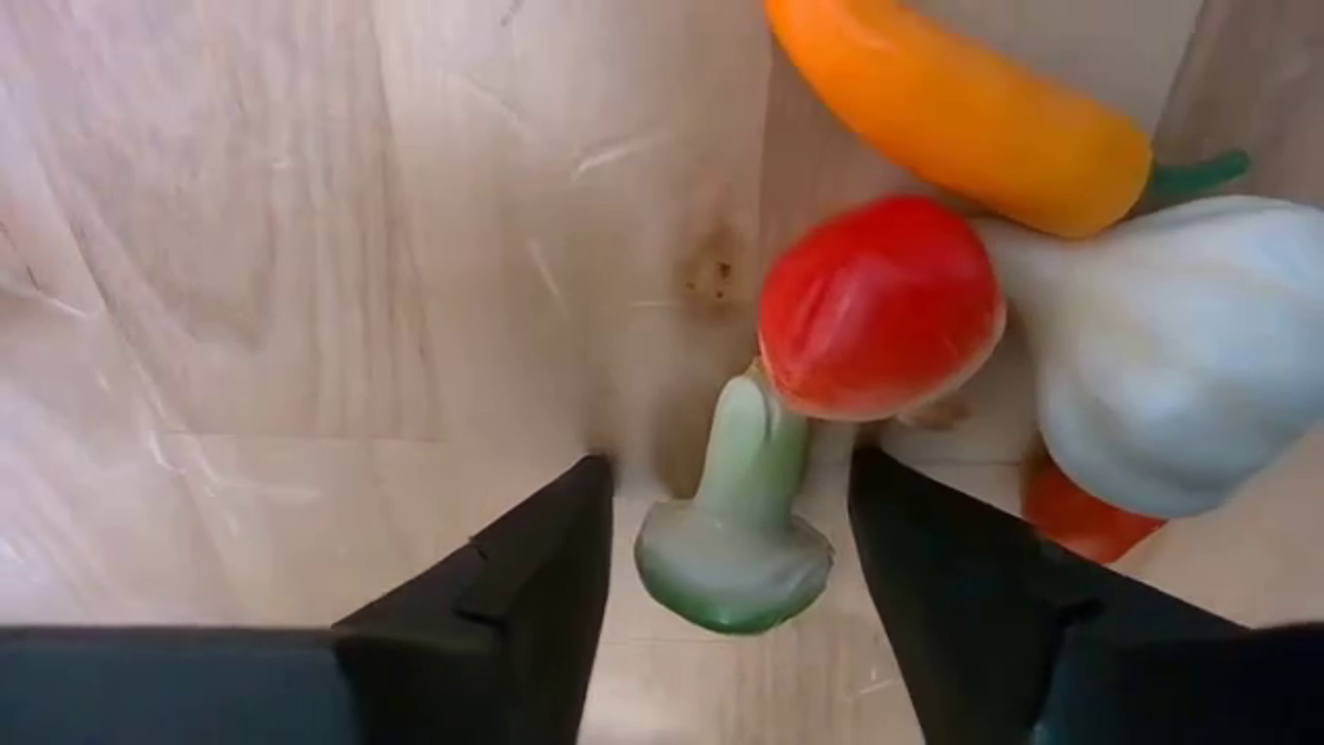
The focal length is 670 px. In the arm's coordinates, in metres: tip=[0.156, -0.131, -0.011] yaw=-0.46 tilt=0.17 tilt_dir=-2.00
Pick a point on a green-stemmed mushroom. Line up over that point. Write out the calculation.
Green-stemmed mushroom: pixel (733, 559)
Going straight down, the gripper lands at: (729, 495)
Gap right in the picture ~ -0.001 m
Gap up in the picture ~ 0.005 m, ignoring height (the point only appears below the landing spot because of the viewpoint)
Picture right, in the arm's axes = (cos(yaw), sin(yaw)) = (cos(-0.46), sin(-0.46)) = (0.896, -0.444)
Picture up, in the arm's axes = (-sin(yaw), cos(yaw)) = (0.444, 0.896)
Move = gap right * picture right + gap up * picture up = -0.001 * (0.896, -0.444) + 0.005 * (0.444, 0.896) = (0.001, 0.005) m
Target = tip + move = (0.156, -0.131) + (0.001, 0.005) = (0.157, -0.126) m
Distance to move = sqrt(0.001**2 + 0.005**2) = 0.005 m
Already lined up (within 0.02 m)? 0.005 < 0.02, so yes
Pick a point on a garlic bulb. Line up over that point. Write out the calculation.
Garlic bulb: pixel (1169, 309)
Going straight down, the gripper lands at: (729, 495)
Gap right in the picture ~ 0.039 m
Gap up in the picture ~ 0.044 m
Picture right, in the arm's axes = (cos(yaw), sin(yaw)) = (cos(-0.46), sin(-0.46)) = (0.896, -0.444)
Picture up, in the arm's axes = (-sin(yaw), cos(yaw)) = (0.444, 0.896)
Move = gap right * picture right + gap up * picture up = 0.039 * (0.896, -0.444) + 0.044 * (0.444, 0.896) = (0.054, 0.022) m
Target = tip + move = (0.156, -0.131) + (0.054, 0.022) = (0.210, -0.109) m
Distance to move = sqrt(0.054**2 + 0.022**2) = 0.058 m
Already lined up (within 0.02 m)? 0.058 >= 0.02, so no
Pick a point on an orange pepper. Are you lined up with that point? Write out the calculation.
Orange pepper: pixel (996, 133)
Going straight down, the gripper lands at: (729, 495)
Gap right in the picture ~ 0.023 m
Gap up in the picture ~ 0.058 m
Picture right, in the arm's axes = (cos(yaw), sin(yaw)) = (cos(-0.46), sin(-0.46)) = (0.896, -0.444)
Picture up, in the arm's axes = (-sin(yaw), cos(yaw)) = (0.444, 0.896)
Move = gap right * picture right + gap up * picture up = 0.023 * (0.896, -0.444) + 0.058 * (0.444, 0.896) = (0.046, 0.042) m
Target = tip + move = (0.156, -0.131) + (0.046, 0.042) = (0.202, -0.089) m
Distance to move = sqrt(0.046**2 + 0.042**2) = 0.062 m
Lined up (within 0.02 m)? 0.062 >= 0.02, so no
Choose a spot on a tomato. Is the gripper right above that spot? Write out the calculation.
Tomato: pixel (880, 303)
Going straight down, the gripper lands at: (729, 495)
Gap right in the picture ~ 0.012 m
Gap up in the picture ~ 0.044 m
Picture right, in the arm's axes = (cos(yaw), sin(yaw)) = (cos(-0.46), sin(-0.46)) = (0.896, -0.444)
Picture up, in the arm's axes = (-sin(yaw), cos(yaw)) = (0.444, 0.896)
Move = gap right * picture right + gap up * picture up = 0.012 * (0.896, -0.444) + 0.044 * (0.444, 0.896) = (0.030, 0.034) m
Target = tip + move = (0.156, -0.131) + (0.030, 0.034) = (0.186, -0.097) m
Distance to move = sqrt(0.030**2 + 0.034**2) = 0.045 m
Lined up (within 0.02 m)? 0.045 >= 0.02, so no
